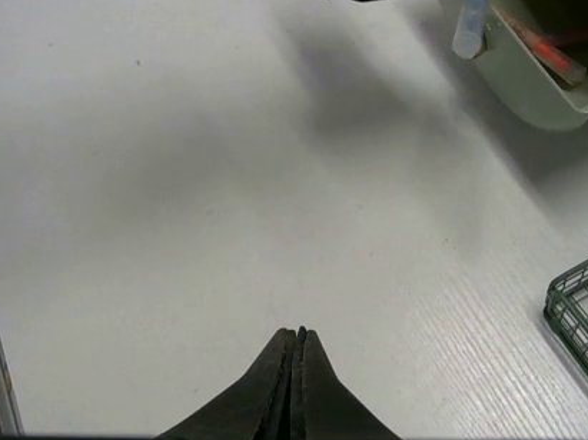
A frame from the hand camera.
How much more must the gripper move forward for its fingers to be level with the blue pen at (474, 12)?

I'd say 23.3 centimeters.

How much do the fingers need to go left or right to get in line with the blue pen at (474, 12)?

From here, 9.1 centimeters right.

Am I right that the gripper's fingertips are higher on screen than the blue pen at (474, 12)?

No.

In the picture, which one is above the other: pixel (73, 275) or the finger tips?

Pixel (73, 275) appears above the finger tips in the picture.

